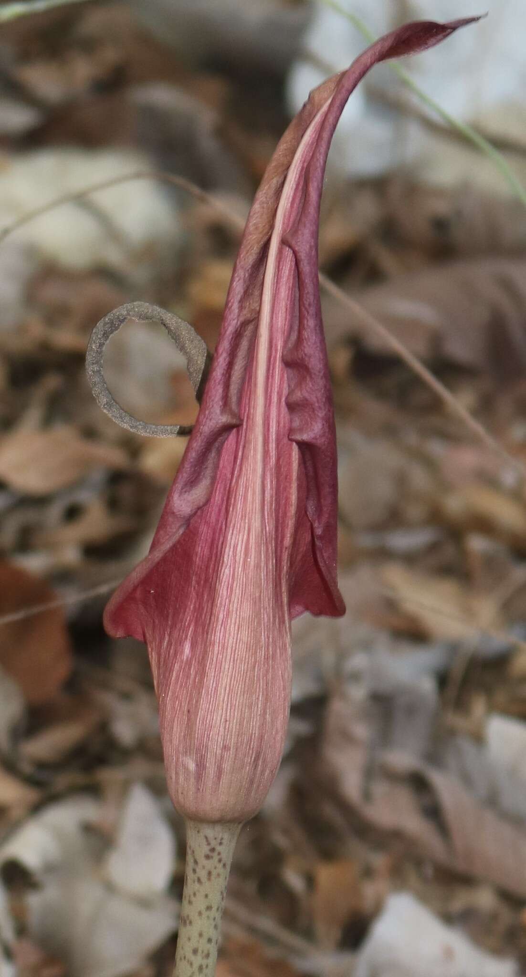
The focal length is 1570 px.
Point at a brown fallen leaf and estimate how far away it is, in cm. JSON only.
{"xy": [438, 604], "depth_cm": 46.6}
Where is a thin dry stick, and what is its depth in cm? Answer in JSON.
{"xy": [421, 372], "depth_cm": 33.4}
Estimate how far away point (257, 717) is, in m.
0.243
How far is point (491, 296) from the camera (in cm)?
59.9
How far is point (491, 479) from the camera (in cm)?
55.7
